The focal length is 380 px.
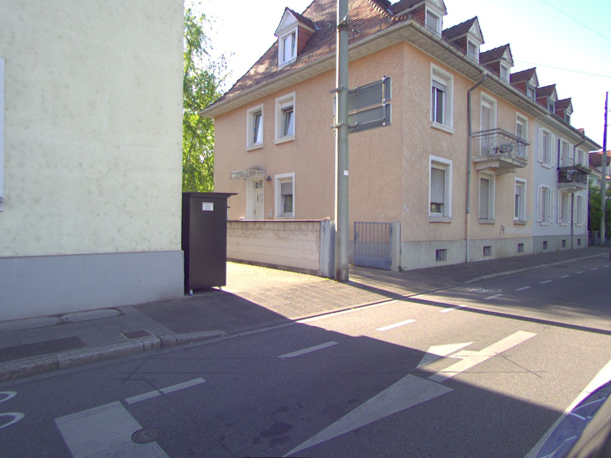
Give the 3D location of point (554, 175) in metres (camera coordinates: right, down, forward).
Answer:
(14.72, -3.07, 23.72)

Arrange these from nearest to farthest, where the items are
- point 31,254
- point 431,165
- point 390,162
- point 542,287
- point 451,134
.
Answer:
1. point 31,254
2. point 542,287
3. point 390,162
4. point 431,165
5. point 451,134

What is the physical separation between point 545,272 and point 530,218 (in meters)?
8.64

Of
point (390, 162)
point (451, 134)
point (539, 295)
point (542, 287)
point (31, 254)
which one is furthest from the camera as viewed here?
point (451, 134)

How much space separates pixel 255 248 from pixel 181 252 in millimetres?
5335

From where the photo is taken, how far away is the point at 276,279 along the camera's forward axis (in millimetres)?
9211

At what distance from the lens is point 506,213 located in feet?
60.7

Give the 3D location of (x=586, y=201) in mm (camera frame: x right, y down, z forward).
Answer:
(20237, -1905, 29088)

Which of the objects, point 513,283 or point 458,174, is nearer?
point 513,283

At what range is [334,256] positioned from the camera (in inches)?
397

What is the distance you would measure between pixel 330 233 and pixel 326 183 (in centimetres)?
508

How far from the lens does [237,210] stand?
19094 millimetres

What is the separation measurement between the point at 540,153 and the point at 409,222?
45.1 ft

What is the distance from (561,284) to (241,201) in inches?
518

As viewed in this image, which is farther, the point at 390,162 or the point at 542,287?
the point at 390,162

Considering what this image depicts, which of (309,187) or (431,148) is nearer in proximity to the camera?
(431,148)

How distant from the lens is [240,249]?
1297 centimetres

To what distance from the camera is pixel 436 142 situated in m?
13.8

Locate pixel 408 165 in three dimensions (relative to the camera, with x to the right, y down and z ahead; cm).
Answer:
(329, -198, 1255)

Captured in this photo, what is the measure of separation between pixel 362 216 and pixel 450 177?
12.9ft

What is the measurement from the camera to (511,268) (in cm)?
1363

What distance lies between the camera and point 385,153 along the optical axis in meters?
12.8

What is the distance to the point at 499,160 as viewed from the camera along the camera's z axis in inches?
620
